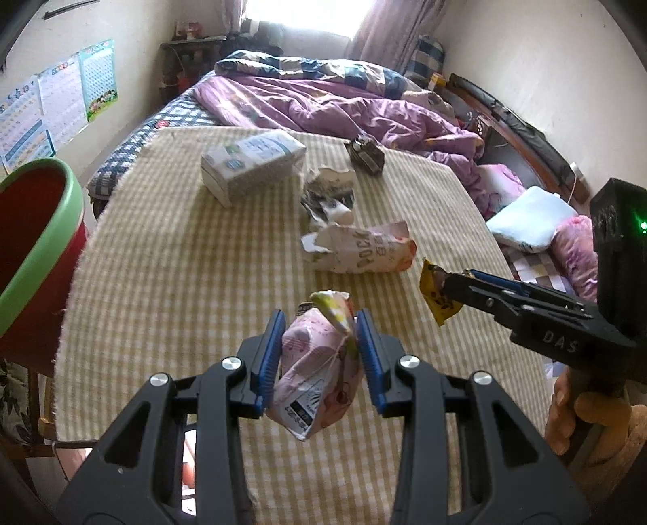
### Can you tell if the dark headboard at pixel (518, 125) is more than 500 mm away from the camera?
yes

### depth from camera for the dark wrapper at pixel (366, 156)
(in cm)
31.7 cm

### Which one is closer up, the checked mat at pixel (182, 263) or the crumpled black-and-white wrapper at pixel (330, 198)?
the checked mat

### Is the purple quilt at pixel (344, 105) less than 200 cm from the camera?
yes

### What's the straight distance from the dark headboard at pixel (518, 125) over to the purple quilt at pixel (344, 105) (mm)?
1172 mm

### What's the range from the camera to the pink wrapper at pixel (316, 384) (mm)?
88 mm

